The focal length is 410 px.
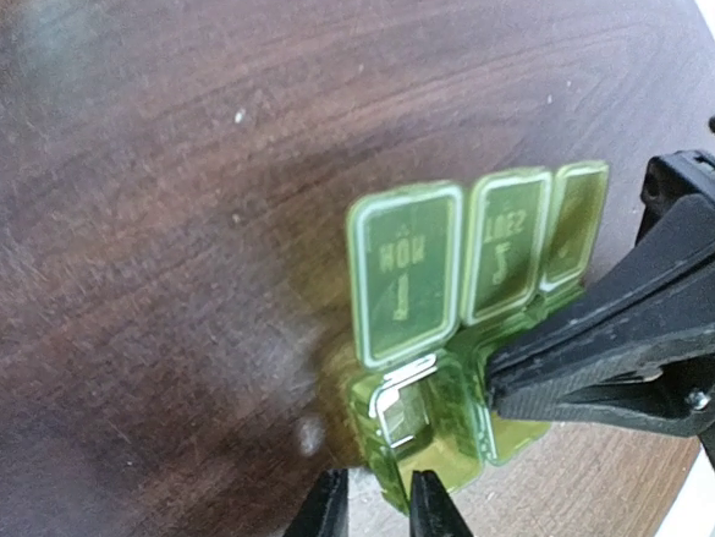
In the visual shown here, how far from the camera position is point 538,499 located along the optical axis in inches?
5.43

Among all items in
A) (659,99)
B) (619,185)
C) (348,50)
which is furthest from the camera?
(659,99)

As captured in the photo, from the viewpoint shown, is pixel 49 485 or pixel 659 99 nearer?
pixel 49 485

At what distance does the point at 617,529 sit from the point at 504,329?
171mm

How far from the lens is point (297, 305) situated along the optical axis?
10.7cm

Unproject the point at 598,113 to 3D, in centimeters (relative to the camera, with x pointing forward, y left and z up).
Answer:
(17.1, -11.9, 7.8)

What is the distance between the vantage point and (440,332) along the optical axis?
0.316ft

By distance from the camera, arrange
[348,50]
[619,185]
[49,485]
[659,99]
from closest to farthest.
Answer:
[49,485] → [348,50] → [619,185] → [659,99]

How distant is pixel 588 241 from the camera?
4.41 inches

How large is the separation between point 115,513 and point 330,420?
0.217 feet

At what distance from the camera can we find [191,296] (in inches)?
3.81

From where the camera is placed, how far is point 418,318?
0.091 meters

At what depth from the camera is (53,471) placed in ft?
0.254

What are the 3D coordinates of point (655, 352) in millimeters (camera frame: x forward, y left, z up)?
(75, -67, -19)

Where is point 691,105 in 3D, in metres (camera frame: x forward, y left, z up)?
(0.237, -0.266, 0.133)

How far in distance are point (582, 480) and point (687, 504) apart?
0.572ft

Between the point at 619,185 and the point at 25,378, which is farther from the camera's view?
the point at 619,185

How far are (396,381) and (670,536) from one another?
0.945 ft

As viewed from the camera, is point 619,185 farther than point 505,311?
Yes

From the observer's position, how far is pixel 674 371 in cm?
9.4

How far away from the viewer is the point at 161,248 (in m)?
0.095

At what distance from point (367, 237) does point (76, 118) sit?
0.084 m

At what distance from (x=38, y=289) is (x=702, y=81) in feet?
1.560
